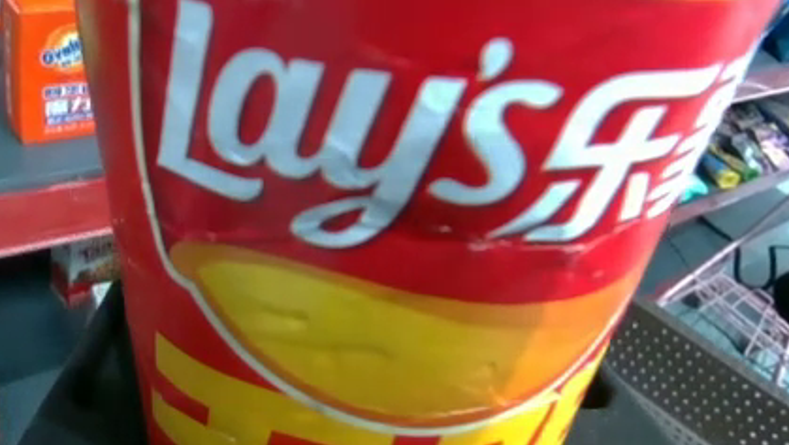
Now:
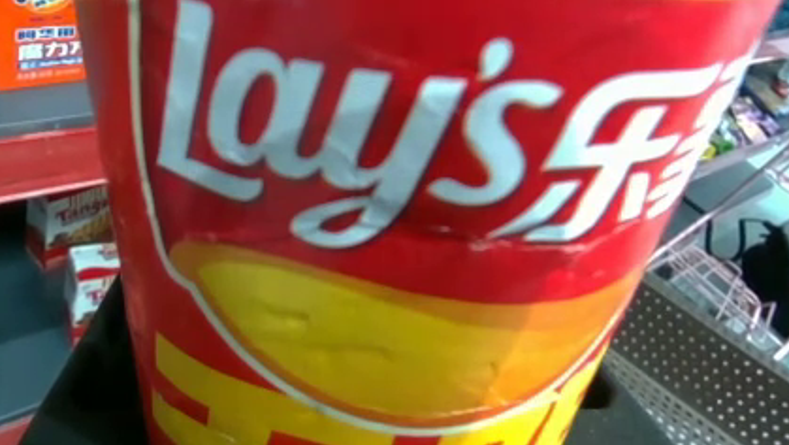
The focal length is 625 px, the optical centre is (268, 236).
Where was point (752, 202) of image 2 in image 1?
[782, 229]
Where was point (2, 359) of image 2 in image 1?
[26, 394]
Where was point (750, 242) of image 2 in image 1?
[781, 269]
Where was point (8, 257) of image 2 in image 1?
[34, 296]
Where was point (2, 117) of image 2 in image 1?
[30, 169]
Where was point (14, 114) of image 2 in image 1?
[41, 165]
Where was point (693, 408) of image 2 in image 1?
out of view
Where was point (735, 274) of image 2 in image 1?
[766, 303]
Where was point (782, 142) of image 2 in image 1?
out of view
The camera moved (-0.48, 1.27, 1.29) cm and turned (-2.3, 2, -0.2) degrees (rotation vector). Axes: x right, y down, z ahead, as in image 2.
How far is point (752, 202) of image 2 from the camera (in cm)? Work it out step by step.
Same point in image 1: (782, 229)
Lens distortion: too large to triangulate
Estimated depth ≈ 204.1 cm
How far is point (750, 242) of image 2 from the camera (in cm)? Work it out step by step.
Same point in image 1: (781, 269)
Lens distortion: too large to triangulate
Estimated depth ≈ 197.7 cm
